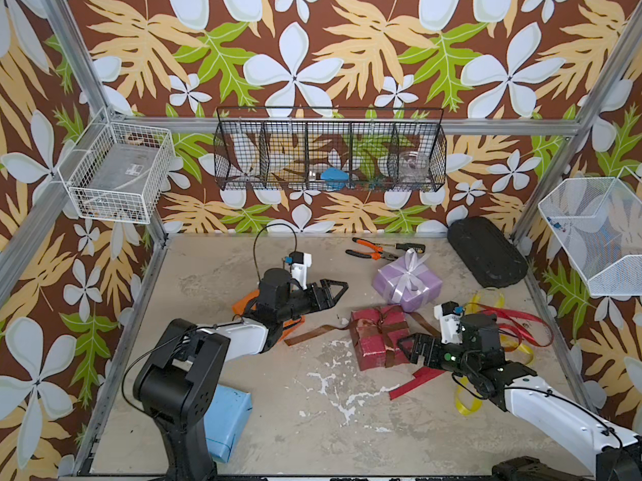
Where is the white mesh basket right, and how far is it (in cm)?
(624, 241), 82.6 cm
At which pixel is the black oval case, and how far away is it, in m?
(496, 261), 1.089 m
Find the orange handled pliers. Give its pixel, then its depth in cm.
(379, 254), 116.7 cm
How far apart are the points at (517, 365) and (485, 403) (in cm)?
27.6
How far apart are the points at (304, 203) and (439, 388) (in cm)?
66.5
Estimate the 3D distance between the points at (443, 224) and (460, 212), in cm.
6.7
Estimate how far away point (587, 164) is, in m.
0.96
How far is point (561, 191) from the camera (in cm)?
105.6
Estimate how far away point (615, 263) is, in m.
0.69
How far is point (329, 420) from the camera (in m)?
0.86
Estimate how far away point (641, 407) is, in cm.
78.6
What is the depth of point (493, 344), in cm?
67.9
